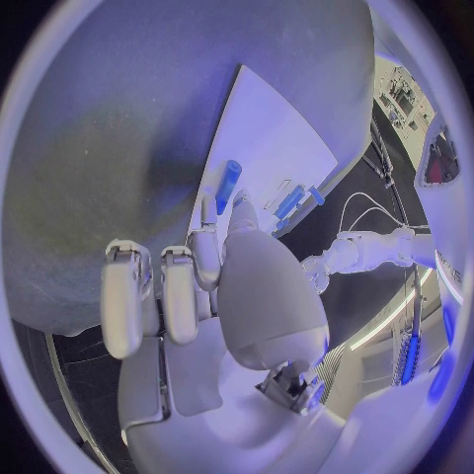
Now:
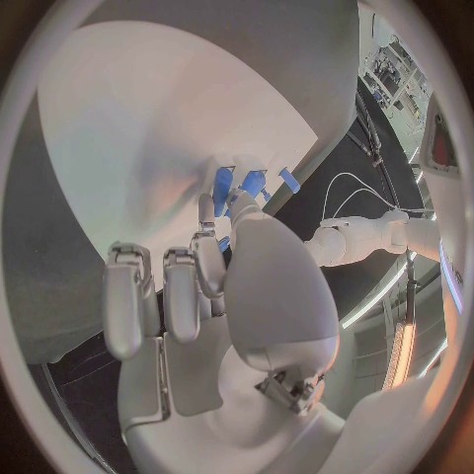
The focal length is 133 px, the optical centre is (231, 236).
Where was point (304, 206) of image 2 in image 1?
[322, 221]
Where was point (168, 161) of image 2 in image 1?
[261, 169]
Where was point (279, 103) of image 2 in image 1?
[318, 142]
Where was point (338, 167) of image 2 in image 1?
[354, 187]
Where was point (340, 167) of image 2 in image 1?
[355, 187]
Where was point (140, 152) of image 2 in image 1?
[253, 160]
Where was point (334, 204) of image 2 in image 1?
[349, 220]
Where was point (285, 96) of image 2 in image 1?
[321, 137]
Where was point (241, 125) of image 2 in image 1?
[297, 155]
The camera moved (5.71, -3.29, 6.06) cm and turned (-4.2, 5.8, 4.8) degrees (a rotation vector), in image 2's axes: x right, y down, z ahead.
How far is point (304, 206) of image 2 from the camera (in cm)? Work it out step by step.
Same point in image 1: (322, 221)
Lens distortion: too large to triangulate
Depth by eye: about 66.9 cm
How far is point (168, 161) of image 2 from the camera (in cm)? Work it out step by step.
Same point in image 1: (261, 169)
Lens distortion: too large to triangulate
Depth by eye: about 8.0 cm
